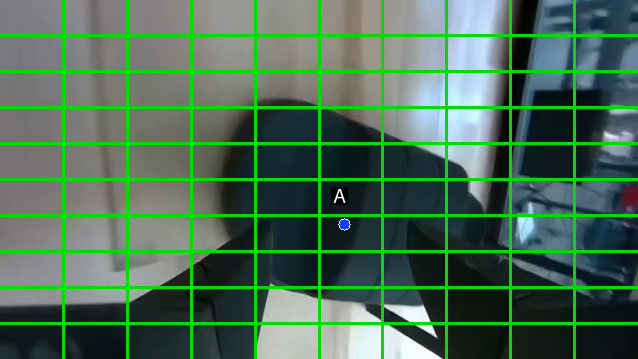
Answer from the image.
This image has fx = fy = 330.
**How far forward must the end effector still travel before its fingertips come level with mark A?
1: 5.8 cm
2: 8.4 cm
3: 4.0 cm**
3: 4.0 cm

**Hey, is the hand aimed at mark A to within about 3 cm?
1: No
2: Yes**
2: Yes

